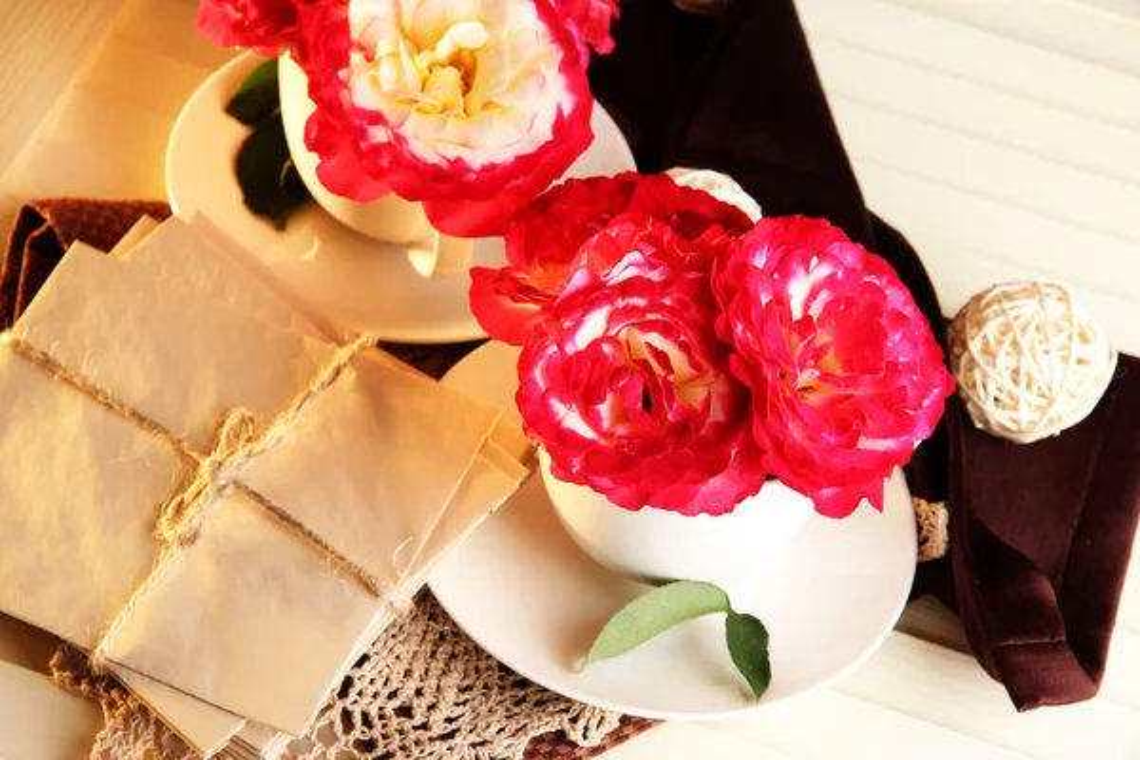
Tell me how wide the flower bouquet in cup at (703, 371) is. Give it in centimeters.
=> Approximately 12.8 centimeters
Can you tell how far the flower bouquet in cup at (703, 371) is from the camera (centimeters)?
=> Approximately 49.8 centimeters
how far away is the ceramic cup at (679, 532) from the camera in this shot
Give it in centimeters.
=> Approximately 55.6 centimeters
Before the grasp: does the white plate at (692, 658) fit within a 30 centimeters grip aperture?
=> Yep
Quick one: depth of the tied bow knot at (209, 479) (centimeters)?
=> Approximately 55.9 centimeters
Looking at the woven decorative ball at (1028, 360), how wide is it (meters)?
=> Approximately 0.055 meters
